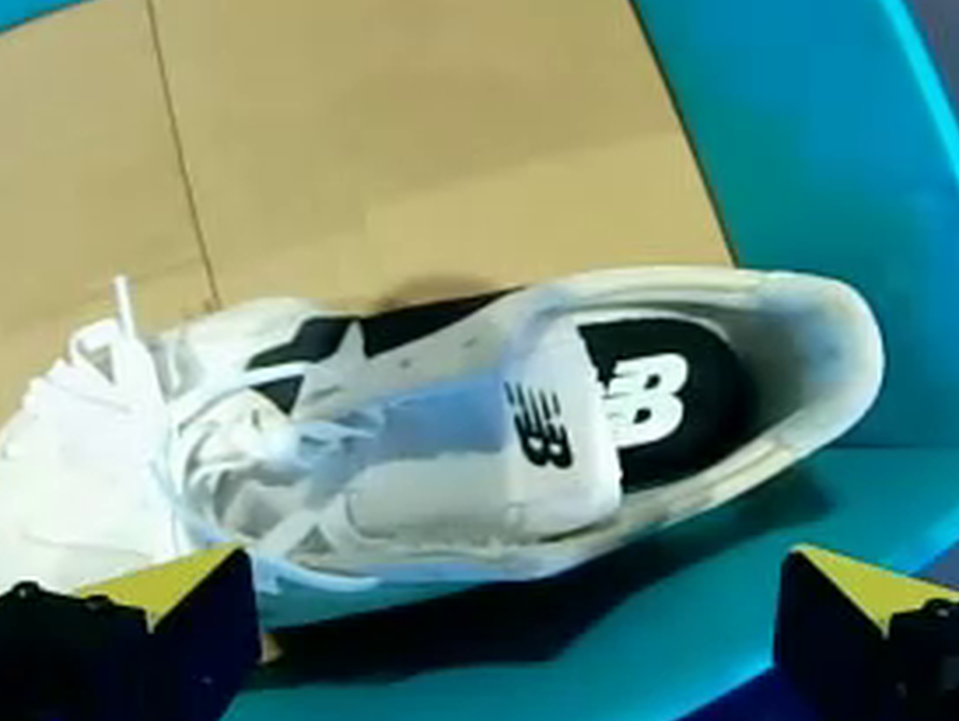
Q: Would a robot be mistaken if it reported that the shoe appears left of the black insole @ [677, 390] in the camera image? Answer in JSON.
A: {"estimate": "no"}
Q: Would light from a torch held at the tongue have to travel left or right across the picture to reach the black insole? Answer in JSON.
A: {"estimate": "right"}
